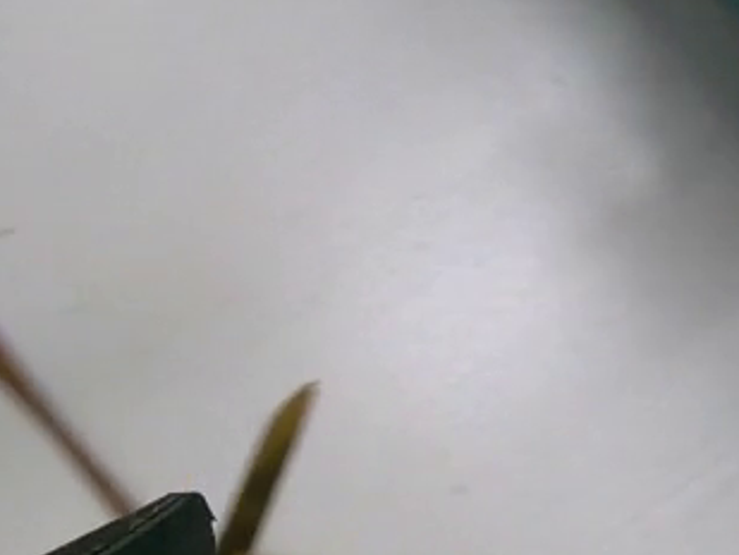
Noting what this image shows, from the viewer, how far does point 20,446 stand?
40.1 cm

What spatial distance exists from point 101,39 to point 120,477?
184 mm

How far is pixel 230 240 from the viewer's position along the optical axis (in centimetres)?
41.3

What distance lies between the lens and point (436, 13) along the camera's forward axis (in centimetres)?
42.7

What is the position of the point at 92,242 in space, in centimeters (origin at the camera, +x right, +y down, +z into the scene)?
(-11.3, -1.3, 41.6)

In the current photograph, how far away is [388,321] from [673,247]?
128 millimetres

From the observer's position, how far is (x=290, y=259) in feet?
1.345

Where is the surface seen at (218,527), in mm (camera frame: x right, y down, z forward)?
(-62, 103, 390)

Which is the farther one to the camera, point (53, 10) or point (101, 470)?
point (53, 10)

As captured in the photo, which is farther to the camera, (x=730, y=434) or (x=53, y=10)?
(x=53, y=10)

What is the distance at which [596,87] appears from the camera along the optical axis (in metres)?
0.417

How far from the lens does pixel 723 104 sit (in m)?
0.413

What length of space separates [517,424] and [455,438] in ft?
0.089

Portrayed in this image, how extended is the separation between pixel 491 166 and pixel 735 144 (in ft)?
0.360

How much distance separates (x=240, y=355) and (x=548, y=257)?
137mm

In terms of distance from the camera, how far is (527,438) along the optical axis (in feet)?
1.279

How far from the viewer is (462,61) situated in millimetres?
422

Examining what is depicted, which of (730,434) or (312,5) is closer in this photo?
(730,434)

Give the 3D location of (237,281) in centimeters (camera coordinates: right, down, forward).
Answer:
(-5.4, 0.3, 40.9)

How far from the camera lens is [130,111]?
1.396 ft

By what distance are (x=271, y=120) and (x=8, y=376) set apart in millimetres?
152
